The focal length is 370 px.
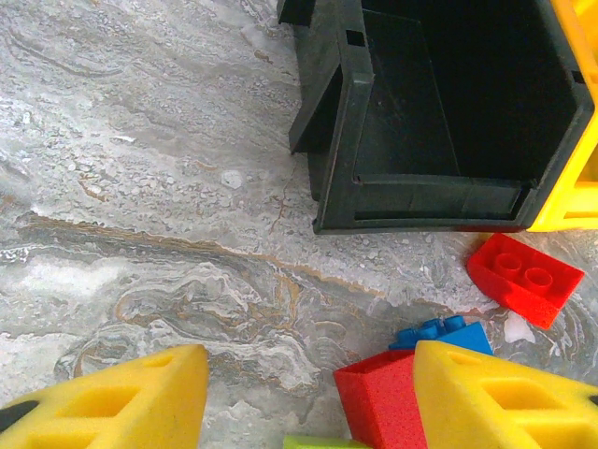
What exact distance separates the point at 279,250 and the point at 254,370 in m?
0.056

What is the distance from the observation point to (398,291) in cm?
19.2

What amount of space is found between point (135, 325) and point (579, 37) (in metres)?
0.244

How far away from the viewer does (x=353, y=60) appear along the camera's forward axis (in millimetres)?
127

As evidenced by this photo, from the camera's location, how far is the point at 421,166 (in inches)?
8.75

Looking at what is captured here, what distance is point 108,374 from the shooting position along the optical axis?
7.3cm

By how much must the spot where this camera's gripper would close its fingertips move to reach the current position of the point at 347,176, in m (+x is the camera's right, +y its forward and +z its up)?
(0.016, 0.053, 0.054)

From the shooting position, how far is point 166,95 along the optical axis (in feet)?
0.618

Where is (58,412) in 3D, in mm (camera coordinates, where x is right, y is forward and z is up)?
(-41, 61, -31)

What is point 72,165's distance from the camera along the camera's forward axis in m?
0.163

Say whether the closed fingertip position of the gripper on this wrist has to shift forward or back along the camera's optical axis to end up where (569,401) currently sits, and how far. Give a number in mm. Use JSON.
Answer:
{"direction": "back", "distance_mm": 33}

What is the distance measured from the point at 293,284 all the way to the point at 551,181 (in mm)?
136

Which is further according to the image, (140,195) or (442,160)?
(442,160)

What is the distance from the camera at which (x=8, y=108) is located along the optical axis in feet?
0.534

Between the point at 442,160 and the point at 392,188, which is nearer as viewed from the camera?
the point at 392,188

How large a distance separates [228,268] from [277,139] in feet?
0.249

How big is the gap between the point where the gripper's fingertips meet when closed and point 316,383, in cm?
8.1

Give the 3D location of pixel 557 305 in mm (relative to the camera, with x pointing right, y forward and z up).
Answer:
(125, 178, -39)

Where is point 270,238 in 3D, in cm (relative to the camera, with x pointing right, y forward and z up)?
(-1.6, 18.1, -0.6)

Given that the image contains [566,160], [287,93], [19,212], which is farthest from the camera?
[287,93]

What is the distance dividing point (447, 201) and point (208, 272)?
0.379 ft

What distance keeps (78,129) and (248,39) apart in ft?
0.354

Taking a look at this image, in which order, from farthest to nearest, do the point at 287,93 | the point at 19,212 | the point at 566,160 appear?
1. the point at 287,93
2. the point at 566,160
3. the point at 19,212

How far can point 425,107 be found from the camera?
0.239 m

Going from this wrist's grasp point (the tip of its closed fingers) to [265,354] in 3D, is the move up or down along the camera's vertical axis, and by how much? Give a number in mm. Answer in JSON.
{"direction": "down", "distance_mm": 22}

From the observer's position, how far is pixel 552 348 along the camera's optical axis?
0.692ft
